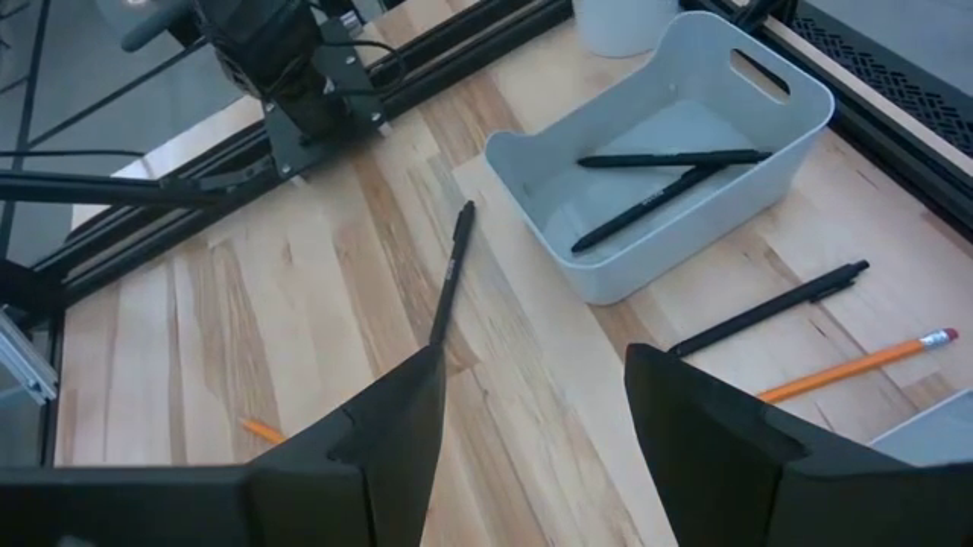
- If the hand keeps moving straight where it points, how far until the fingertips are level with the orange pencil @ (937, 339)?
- Around 6.4 in forward.
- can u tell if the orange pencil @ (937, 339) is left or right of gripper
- Hmm, right.
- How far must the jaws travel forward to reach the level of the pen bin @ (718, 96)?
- 12.4 in ahead.
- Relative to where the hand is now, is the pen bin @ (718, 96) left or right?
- Looks like right.
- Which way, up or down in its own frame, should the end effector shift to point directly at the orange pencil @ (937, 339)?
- You'd move down.
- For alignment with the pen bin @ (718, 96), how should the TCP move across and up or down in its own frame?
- Move the gripper 6.7 in right and 2.1 in up.
